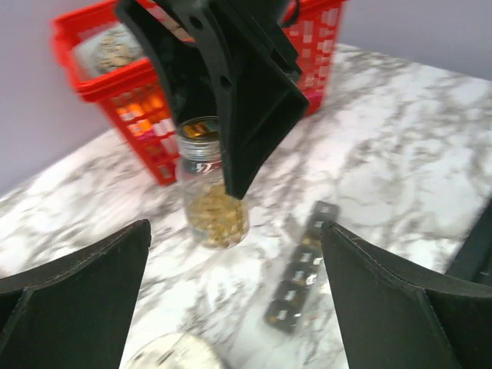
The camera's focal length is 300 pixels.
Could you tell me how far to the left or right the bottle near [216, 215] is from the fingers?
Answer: 0.017 m to the left
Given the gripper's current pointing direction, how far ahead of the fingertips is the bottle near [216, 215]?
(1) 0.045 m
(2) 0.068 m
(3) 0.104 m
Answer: (1) 0.045 m
